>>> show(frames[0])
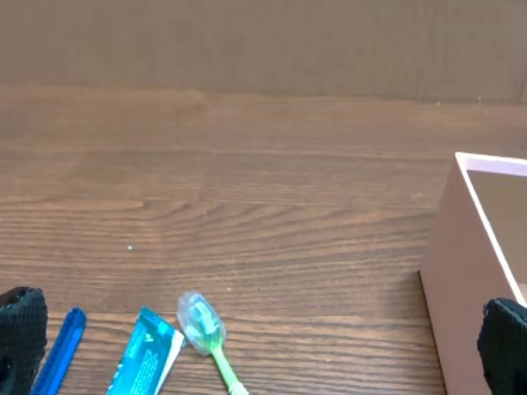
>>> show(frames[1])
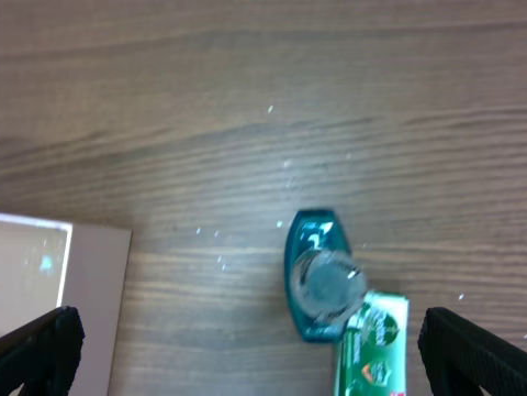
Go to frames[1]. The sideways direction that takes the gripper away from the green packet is left.
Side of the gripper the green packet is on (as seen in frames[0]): left
